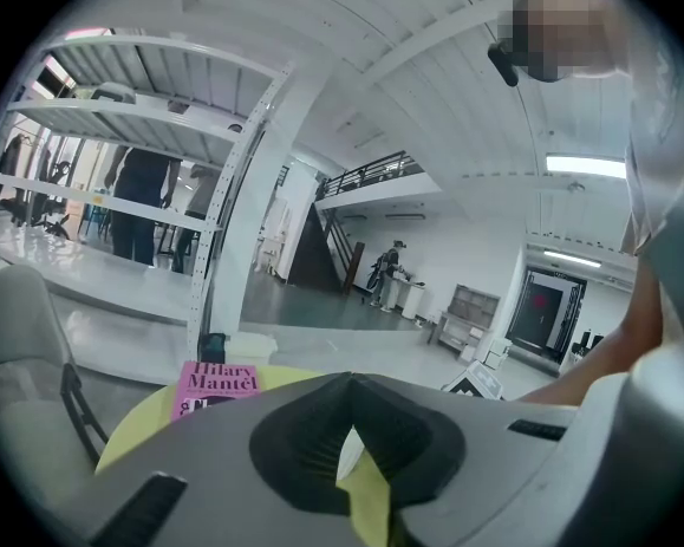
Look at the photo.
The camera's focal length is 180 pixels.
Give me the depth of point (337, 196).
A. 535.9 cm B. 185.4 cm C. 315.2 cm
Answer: A. 535.9 cm
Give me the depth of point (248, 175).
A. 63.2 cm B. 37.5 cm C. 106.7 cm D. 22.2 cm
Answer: C. 106.7 cm
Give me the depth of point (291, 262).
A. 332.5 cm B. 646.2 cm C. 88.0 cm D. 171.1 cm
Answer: A. 332.5 cm
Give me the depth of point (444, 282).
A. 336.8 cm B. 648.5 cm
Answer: A. 336.8 cm
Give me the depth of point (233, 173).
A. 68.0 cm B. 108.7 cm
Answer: A. 68.0 cm
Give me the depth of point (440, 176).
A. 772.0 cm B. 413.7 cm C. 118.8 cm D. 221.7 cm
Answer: D. 221.7 cm
